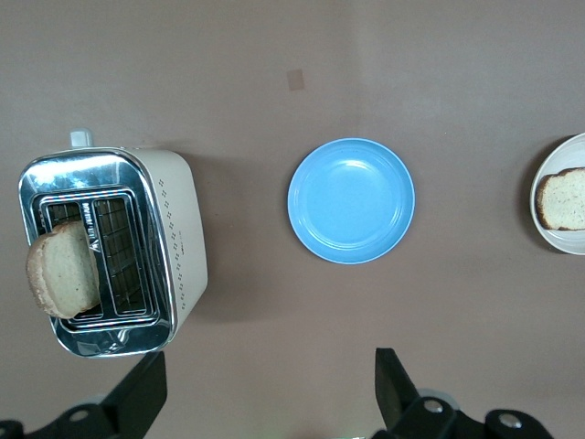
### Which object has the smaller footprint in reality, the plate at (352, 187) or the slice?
the slice

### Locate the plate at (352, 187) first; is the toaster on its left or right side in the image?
left

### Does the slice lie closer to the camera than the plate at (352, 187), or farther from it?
closer

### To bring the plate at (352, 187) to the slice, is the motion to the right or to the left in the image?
left

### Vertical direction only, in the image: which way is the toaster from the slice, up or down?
up

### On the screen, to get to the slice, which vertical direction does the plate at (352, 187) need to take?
down

